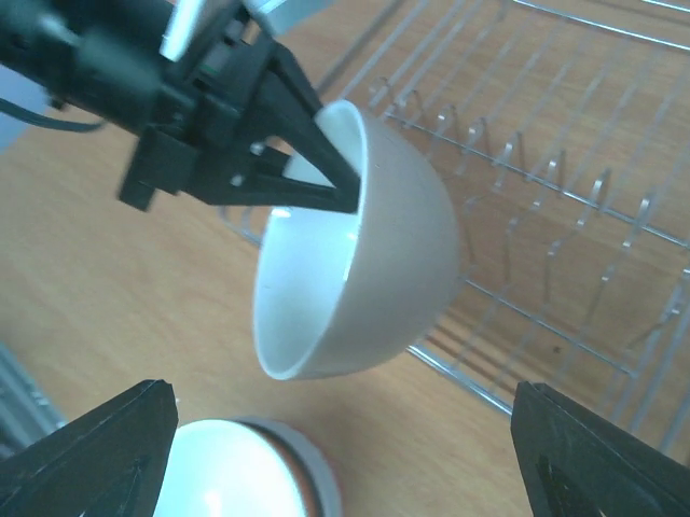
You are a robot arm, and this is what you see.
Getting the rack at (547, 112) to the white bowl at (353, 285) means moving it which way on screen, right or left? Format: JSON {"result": "left"}
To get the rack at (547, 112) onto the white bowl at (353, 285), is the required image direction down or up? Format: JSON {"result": "down"}
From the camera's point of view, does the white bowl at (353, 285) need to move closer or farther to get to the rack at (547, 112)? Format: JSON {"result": "farther"}
